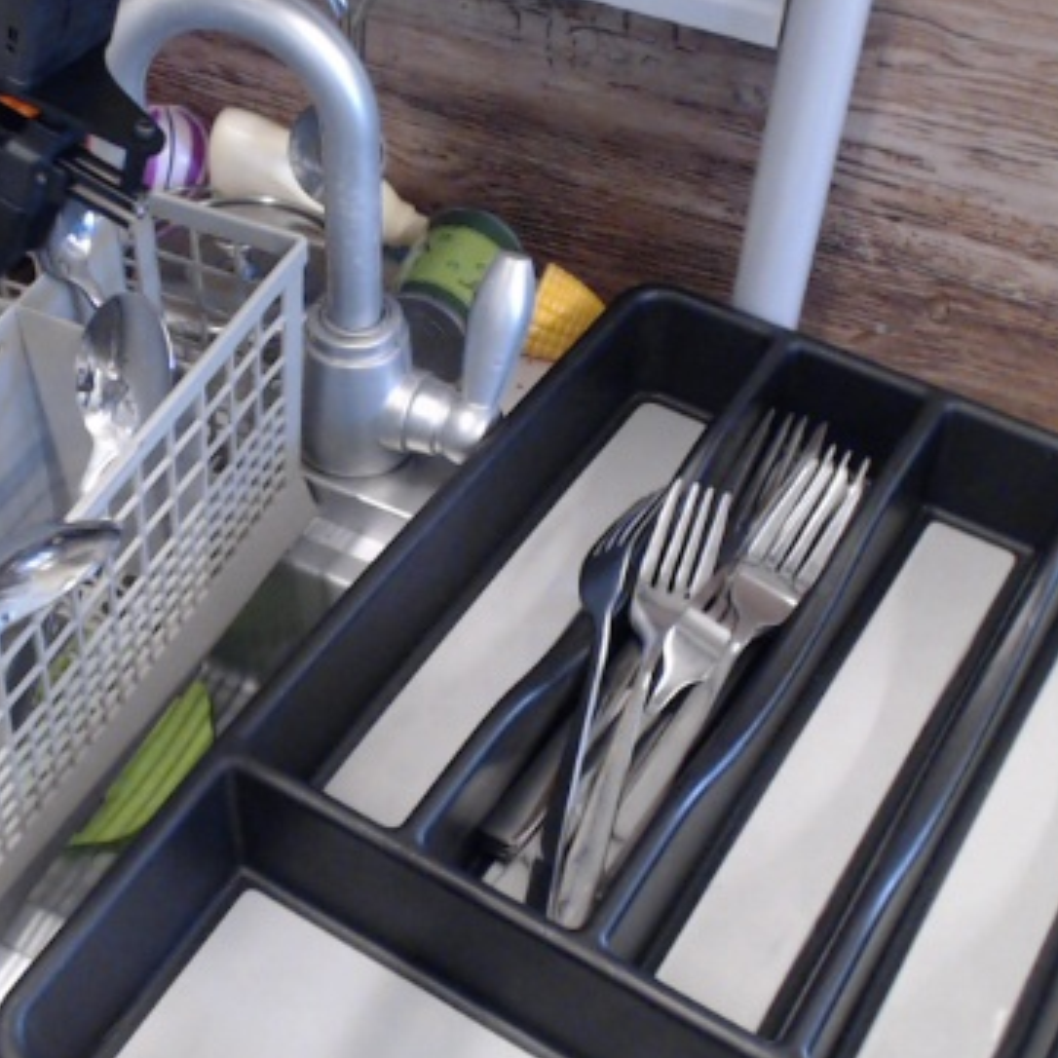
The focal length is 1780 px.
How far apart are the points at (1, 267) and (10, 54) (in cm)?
6.8
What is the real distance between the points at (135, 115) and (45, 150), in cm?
2.7
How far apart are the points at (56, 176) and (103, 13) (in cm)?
4.7
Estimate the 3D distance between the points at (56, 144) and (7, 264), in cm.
4.3
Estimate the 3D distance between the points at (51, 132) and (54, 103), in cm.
1.2
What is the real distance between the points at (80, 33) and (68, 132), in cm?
2.7
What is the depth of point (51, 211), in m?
0.521
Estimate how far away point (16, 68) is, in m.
0.470
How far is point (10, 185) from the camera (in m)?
0.490
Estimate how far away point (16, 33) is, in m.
0.464
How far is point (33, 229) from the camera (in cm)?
52.6
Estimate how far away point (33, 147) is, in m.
0.483
